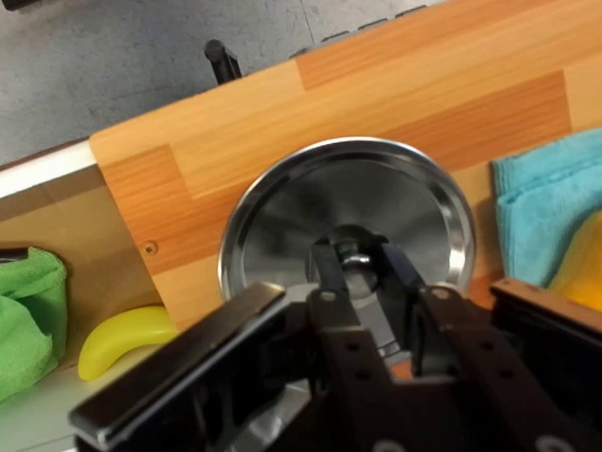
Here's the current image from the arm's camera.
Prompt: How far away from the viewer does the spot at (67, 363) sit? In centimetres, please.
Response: ~36.2 centimetres

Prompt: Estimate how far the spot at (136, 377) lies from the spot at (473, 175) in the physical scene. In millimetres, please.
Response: ~194 millimetres

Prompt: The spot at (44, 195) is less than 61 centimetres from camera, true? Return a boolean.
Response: true

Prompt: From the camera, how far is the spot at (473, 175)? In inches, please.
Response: ~9.2 inches

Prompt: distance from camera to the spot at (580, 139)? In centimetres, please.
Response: ~22.3 centimetres

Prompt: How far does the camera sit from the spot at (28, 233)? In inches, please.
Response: ~12.4 inches

